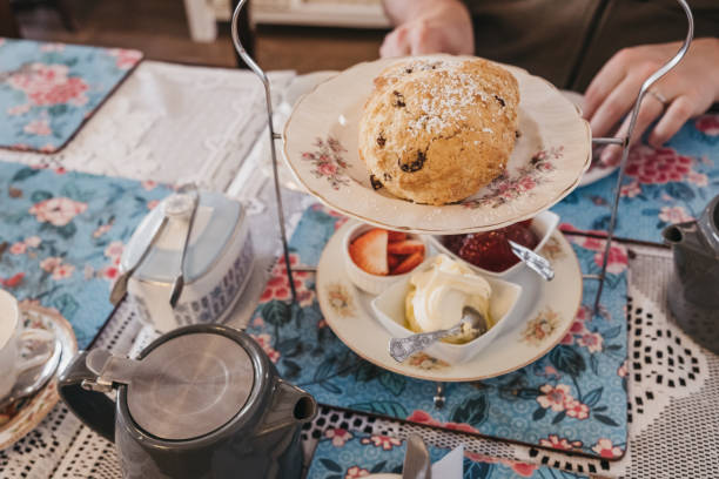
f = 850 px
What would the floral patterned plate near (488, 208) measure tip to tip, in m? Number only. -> 0.187
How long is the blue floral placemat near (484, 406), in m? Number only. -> 0.257
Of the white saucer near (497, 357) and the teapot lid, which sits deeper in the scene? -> white saucer
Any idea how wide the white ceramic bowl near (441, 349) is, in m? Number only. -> 0.087
